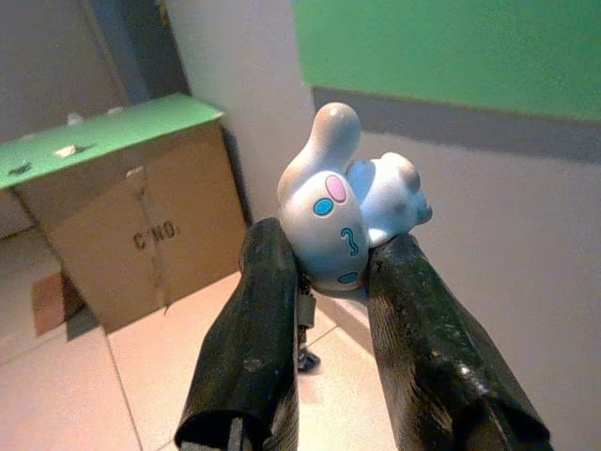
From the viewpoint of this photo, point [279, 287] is 7.0 centimetres away.
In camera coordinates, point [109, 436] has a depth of 81.5 centimetres.
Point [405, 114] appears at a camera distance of 50.9 centimetres.
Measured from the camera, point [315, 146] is 8.9 centimetres away.
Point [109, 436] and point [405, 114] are 87.8 centimetres apart.
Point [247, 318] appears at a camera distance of 6.3 centimetres.
